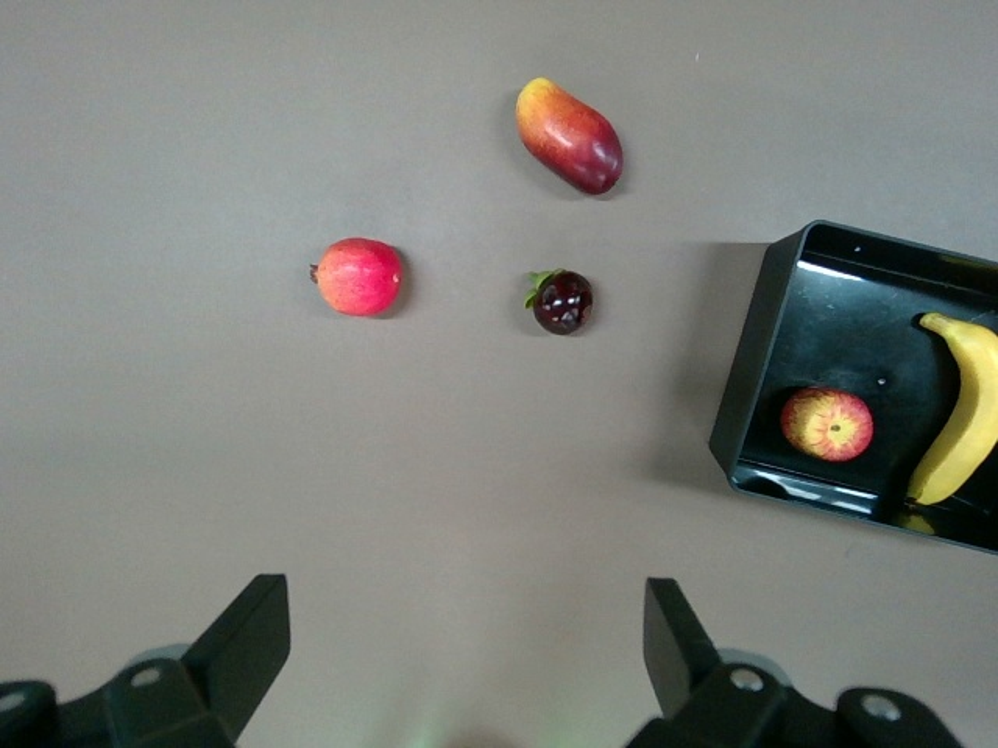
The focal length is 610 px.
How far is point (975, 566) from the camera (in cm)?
63.6
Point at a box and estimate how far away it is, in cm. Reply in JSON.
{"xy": [749, 391], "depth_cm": 53.5}
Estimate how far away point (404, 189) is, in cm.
60.7
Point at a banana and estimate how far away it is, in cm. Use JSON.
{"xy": [955, 415], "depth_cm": 59.6}
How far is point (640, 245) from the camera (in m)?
0.604
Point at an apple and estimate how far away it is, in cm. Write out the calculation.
Location: (825, 424)
Opposite edges: (819, 458), (834, 389)
Apparent size = √((834 - 819)² + (458 - 389)²) = 71 px
Physical size ≈ 6.6 cm
Distance = focal length · physical size / apparent size = 610 · 6.6 / 71 = 56.7 cm
